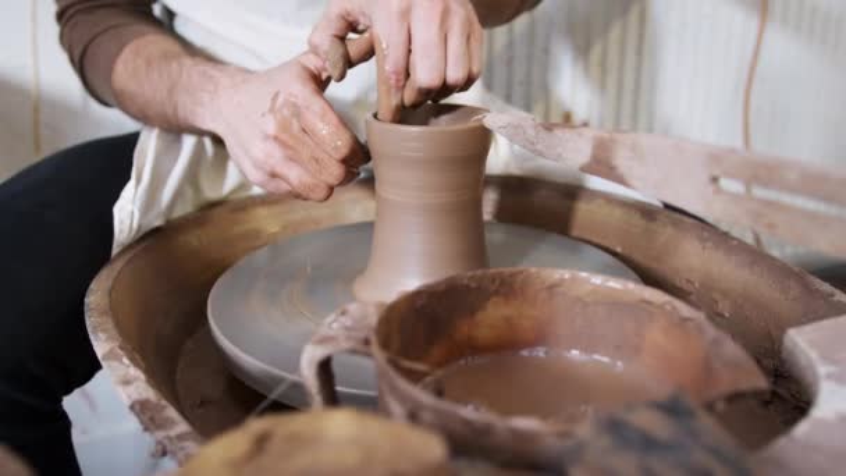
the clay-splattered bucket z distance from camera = 0.640 metres
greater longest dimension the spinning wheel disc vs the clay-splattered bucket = the spinning wheel disc
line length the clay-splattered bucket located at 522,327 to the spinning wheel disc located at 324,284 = 0.241 metres
